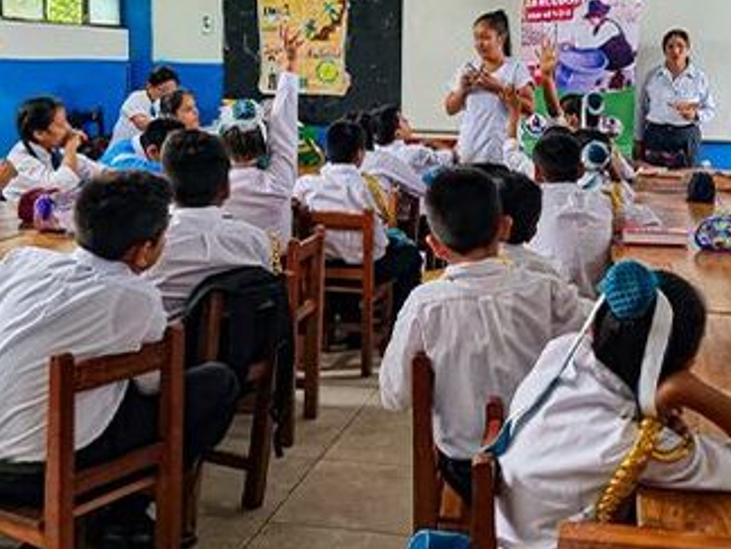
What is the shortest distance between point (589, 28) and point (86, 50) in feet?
12.1

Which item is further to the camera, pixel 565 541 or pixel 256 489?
pixel 256 489

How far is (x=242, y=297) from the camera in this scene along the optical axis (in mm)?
2888

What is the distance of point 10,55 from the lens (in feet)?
22.8

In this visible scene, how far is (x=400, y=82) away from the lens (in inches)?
330

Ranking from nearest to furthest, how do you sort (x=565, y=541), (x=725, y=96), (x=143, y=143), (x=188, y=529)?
(x=565, y=541) → (x=188, y=529) → (x=143, y=143) → (x=725, y=96)

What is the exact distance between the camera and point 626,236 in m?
3.54

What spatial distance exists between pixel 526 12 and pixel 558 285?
223 inches

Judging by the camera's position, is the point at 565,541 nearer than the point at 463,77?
Yes

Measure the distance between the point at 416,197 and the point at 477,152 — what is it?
19.3 inches

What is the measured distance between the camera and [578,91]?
25.0 feet

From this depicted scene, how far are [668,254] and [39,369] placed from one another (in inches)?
76.6

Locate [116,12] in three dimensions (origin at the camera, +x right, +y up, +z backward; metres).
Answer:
(-1.97, 2.09, -8.69)

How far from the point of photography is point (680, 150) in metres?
7.28

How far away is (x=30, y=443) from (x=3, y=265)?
0.40 meters

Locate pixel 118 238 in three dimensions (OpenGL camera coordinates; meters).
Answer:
(-0.52, 0.08, -2.33)

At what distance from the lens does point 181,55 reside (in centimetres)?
879

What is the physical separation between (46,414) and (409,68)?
21.2 feet

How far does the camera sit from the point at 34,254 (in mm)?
2400

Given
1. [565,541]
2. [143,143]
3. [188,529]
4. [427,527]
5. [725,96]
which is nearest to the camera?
[565,541]

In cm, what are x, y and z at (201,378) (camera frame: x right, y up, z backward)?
(-39, -25, -266)

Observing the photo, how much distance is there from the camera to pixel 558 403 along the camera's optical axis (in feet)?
5.15
